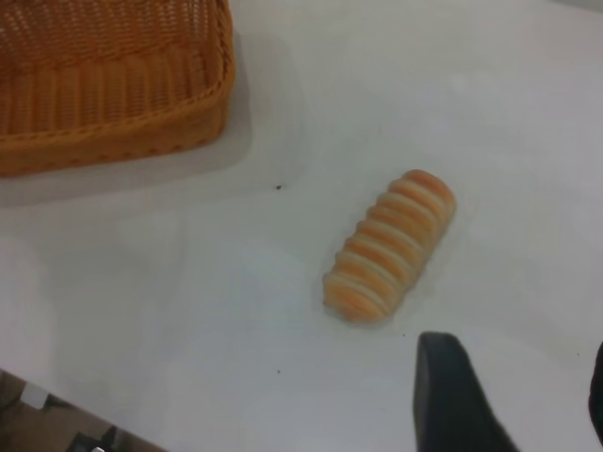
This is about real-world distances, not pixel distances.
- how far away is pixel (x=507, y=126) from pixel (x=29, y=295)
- About 46.2 centimetres.
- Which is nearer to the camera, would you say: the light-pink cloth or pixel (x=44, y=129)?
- Light-pink cloth not visible.
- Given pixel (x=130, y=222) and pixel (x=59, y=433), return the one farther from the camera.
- Pixel (x=59, y=433).
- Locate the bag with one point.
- Not in view.
